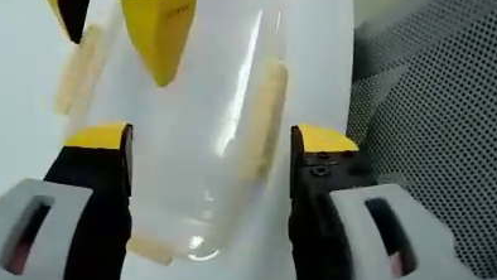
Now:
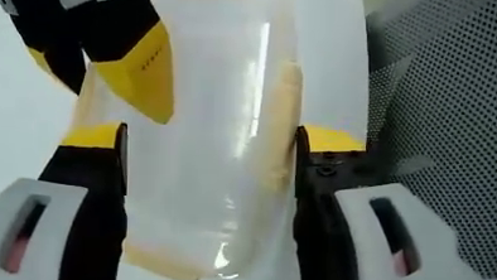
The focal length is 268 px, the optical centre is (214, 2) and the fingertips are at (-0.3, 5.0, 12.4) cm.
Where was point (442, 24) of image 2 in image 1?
[426, 41]
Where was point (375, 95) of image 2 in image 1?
[356, 103]
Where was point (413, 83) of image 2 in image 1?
[397, 94]
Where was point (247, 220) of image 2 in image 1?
[224, 208]
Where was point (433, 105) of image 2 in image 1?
[413, 116]
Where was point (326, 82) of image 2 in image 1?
[309, 85]
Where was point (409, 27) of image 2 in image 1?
[395, 40]
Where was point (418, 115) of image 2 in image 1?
[398, 125]
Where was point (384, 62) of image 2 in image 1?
[367, 72]
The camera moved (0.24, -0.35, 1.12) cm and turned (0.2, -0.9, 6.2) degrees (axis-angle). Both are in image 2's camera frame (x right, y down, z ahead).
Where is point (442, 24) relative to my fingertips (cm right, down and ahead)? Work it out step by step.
In image 1: (426, 41)
Lens distortion: too large to triangulate
Depth ≈ 13.1 cm
Right of the camera ≈ 15.4 cm
Down from the camera ≈ 1.5 cm
Offset = (right, down, depth) - fingertips = (15.4, 1.5, 13.1) - (-0.3, 5.0, 12.4) = (15.7, -3.5, 0.7) cm
Between the fingers? no
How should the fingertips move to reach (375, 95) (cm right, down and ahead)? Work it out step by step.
In image 1: (356, 103)
Lens distortion: too large to triangulate
Depth ≈ 19.4 cm
Right of the camera ≈ 14.1 cm
Down from the camera ≈ 8.1 cm
Offset = (right, down, depth) - fingertips = (14.1, 8.1, 19.4) - (-0.3, 5.0, 12.4) = (14.4, 3.1, 7.0) cm
Between the fingers? no
